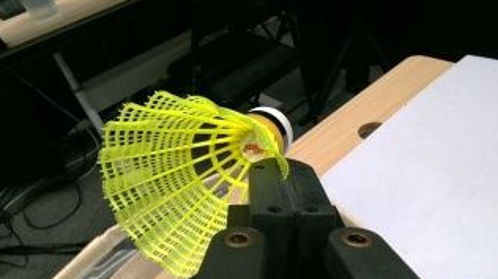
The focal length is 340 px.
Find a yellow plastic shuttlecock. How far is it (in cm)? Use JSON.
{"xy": [175, 183], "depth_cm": 16.0}
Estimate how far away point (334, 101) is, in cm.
163.3
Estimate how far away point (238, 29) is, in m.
1.394
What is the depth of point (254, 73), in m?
1.160
